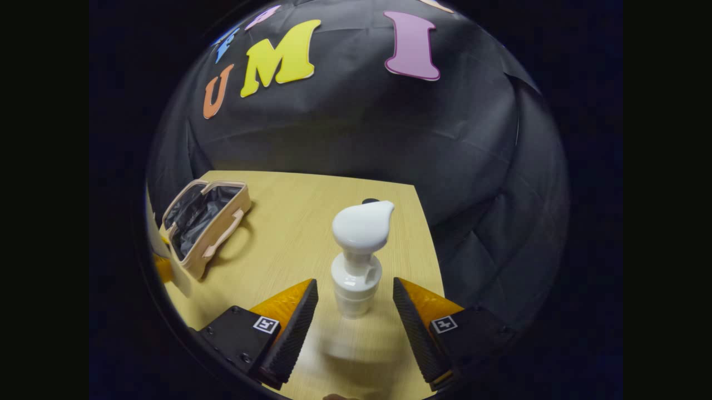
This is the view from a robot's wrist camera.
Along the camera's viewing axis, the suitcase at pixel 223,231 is 34.1 cm out.
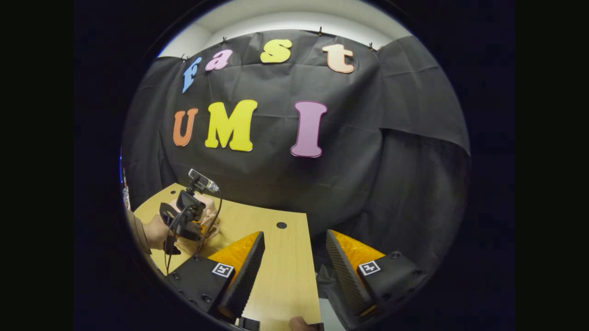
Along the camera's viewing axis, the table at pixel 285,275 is 44.8 cm out.
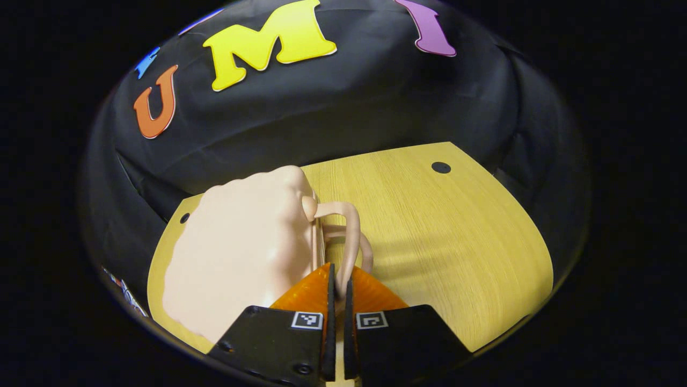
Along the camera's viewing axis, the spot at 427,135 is 45.0 cm out.
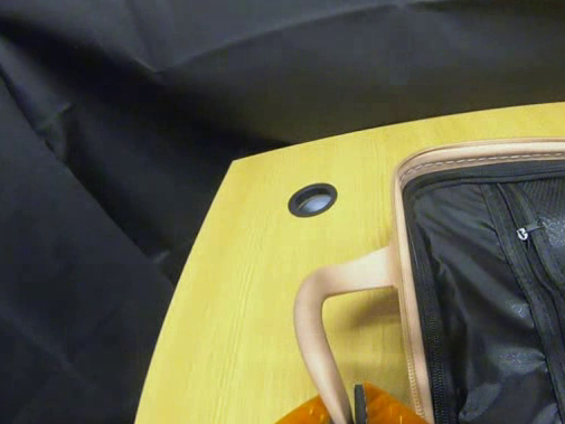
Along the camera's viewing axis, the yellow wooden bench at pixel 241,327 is 26.2 cm out.
